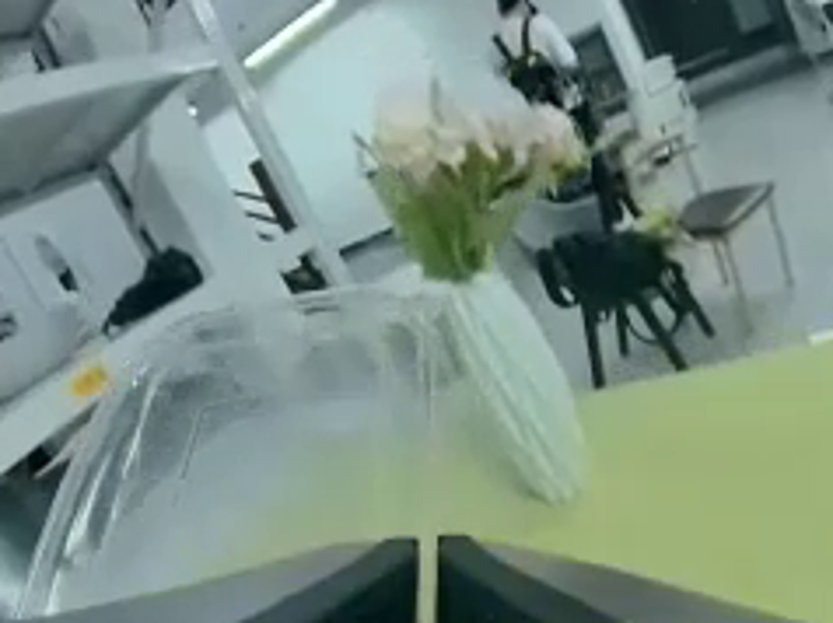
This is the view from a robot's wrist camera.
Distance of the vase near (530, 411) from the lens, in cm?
40.4 centimeters.
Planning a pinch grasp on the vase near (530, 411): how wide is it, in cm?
6.9 centimeters.
